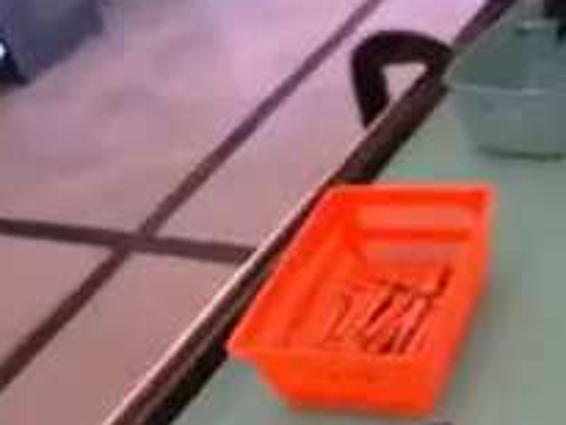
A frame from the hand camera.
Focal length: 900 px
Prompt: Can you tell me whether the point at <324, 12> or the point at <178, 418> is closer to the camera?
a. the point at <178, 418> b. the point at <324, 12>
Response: a

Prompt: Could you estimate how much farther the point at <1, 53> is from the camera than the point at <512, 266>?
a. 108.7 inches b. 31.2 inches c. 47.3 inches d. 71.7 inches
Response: a

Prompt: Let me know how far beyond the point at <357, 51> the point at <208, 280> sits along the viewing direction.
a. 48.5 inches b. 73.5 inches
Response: a

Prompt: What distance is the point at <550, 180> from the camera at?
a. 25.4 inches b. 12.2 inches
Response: a

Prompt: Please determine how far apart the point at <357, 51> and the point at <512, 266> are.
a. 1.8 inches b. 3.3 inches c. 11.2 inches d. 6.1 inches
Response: c

